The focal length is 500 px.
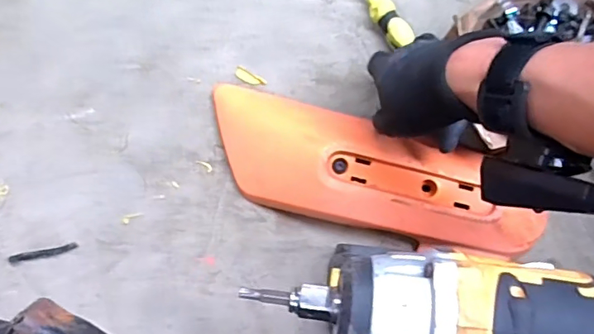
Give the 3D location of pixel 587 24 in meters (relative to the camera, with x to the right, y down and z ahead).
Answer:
(0.296, -0.145, 0.510)

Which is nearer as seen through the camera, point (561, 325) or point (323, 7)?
point (561, 325)

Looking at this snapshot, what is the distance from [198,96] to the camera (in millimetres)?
500

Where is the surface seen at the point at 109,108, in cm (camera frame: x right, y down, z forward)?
(-18.6, -5.8, 49.7)

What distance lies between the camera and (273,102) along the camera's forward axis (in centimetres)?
47.0

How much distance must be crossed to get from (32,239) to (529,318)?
1.413 feet

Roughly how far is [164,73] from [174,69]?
11 millimetres

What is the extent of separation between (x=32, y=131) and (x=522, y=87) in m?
0.439

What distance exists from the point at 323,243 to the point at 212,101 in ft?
0.581

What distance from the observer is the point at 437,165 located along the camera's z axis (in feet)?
1.448

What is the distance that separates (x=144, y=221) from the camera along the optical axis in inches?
18.73

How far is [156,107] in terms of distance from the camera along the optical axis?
0.498 m

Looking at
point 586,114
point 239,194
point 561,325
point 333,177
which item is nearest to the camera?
point 561,325

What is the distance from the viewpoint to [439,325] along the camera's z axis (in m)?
0.209

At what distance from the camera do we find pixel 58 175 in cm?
47.7

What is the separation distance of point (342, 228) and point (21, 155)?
12.45 inches

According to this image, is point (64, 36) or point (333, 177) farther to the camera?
point (64, 36)

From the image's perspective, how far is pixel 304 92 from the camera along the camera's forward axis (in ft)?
1.652

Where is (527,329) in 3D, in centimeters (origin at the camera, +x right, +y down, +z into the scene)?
(9.5, 6.7, 20.7)

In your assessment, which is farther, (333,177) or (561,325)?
(333,177)

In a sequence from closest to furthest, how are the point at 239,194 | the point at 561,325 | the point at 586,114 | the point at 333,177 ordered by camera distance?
the point at 561,325 < the point at 586,114 < the point at 333,177 < the point at 239,194

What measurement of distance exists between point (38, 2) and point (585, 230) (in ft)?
1.950

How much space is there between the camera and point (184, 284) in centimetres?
46.7
